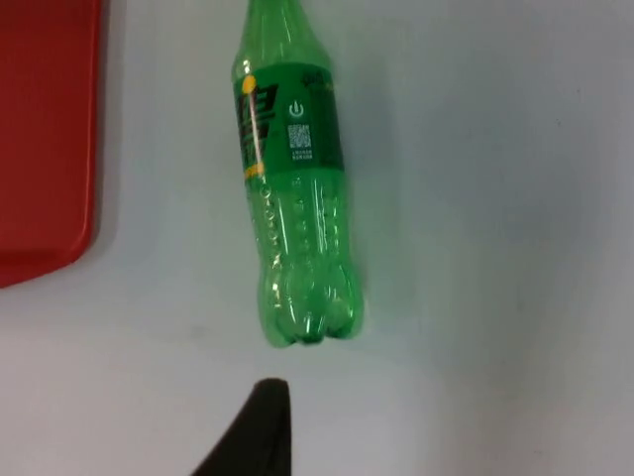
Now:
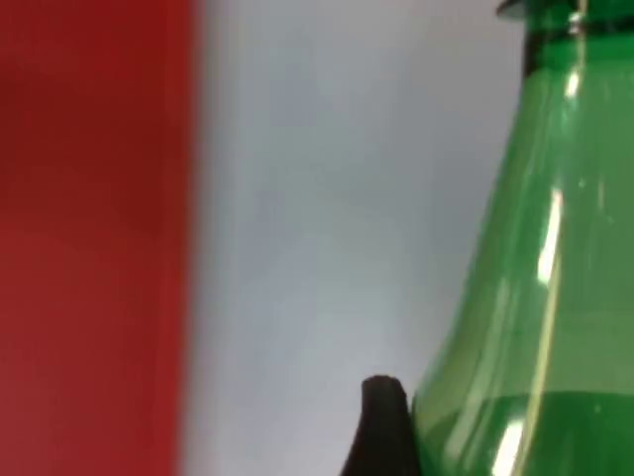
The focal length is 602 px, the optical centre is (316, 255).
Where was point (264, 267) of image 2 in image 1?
[149, 45]
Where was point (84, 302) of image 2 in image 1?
[40, 83]
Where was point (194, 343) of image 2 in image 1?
[111, 101]
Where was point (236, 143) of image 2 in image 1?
out of view
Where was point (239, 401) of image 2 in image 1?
[143, 134]
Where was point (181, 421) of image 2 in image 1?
[107, 150]
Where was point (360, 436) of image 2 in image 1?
on the gripper
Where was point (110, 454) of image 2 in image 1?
[64, 178]
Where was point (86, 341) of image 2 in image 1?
[43, 107]
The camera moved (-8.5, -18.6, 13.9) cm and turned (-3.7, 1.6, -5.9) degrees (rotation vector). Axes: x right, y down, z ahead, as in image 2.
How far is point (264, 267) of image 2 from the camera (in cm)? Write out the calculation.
In image 1: (149, 45)
Lens distortion: small
Corrected for the turn = (149, 45) rotated by (3.7, -1.6, 5.9) degrees = (151, -19)
Shift in y = -19 - 267 = -286 px
Pixels from centre = -19 - 255 = -274 px
Depth = (focal length * move down - pixels from centre * move ahead) / shift = (602 * (-18.6) - (-274) * 13.9) / (-286) = (-11197.2 - (-3808.6)) / (-286) = -7388.6 / (-286) = 25.8 cm
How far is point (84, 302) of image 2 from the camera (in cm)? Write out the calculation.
In image 1: (40, 83)
Lens distortion: small
Corrected for the turn = (40, 83) rotated by (3.7, -1.6, 5.9) degrees = (35, 8)
Shift in y = 8 - 302 = -294 px
Pixels from centre = 8 - 255 = -247 px
Depth = (focal length * move down - pixels from centre * move ahead) / shift = (602 * (-18.6) - (-247) * 13.9) / (-294) = (-11197.2 - (-3433.3)) / (-294) = -7763.9 / (-294) = 26.4 cm
